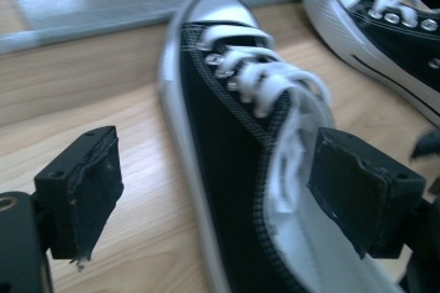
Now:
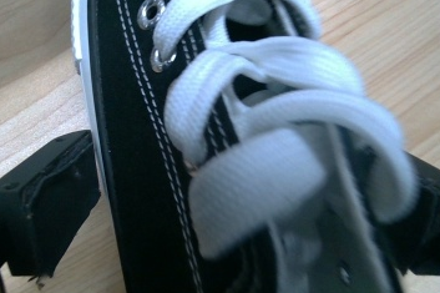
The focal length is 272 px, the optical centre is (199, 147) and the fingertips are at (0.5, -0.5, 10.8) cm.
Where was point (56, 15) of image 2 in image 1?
[142, 68]
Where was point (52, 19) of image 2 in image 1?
[139, 69]
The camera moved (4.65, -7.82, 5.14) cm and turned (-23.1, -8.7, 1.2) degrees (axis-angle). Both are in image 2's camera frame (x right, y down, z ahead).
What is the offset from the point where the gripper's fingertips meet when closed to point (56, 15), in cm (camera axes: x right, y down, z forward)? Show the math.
Match in image 1: (142, 68)
Lens distortion: small
Corrected for the turn = (142, 68) rotated by (23.1, 8.7, -1.2) degrees = (173, -71)
Disparity in x = 173 - 56 = 117 px
Pixels from centre = 173 - 199 = -26 px
Depth = (focal length * move right - pixels from centre * move ahead) / disparity = (272 * 4.65 - (-26) * 5.14) / 117 = (1264.8 - (-133.64)) / 117 = 1398.44 / 117 = 12.0 cm
Right of the camera = (x - centre x) * depth / focal length = (56 - 199) * 12.0 / 272 = -6.3 cm
Down from the camera = (y - centre y) * depth / focal length = (15 - 147) * 12.0 / 272 = -5.8 cm
Offset = (right, down, depth) - fingertips = (-6.3, -5.8, 12.0) - (0.5, -0.5, 10.8) = (-6.8, -5.3, 1.2) cm
Between the fingers? no
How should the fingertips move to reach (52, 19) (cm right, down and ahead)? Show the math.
Match in image 1: (139, 69)
Lens distortion: small
Corrected for the turn = (139, 69) rotated by (23.1, 8.7, -1.2) degrees = (170, -69)
Disparity in x = 170 - 52 = 118 px
Pixels from centre = 170 - 199 = -29 px
Depth = (focal length * move right - pixels from centre * move ahead) / disparity = (272 * 4.65 - (-29) * 5.14) / 118 = (1264.8 - (-149.06)) / 118 = 1413.86 / 118 = 12.0 cm
Right of the camera = (x - centre x) * depth / focal length = (52 - 199) * 12.0 / 272 = -6.5 cm
Down from the camera = (y - centre y) * depth / focal length = (19 - 147) * 12.0 / 272 = -5.6 cm
Offset = (right, down, depth) - fingertips = (-6.5, -5.6, 12.0) - (0.5, -0.5, 10.8) = (-7.0, -5.1, 1.2) cm
Between the fingers? no
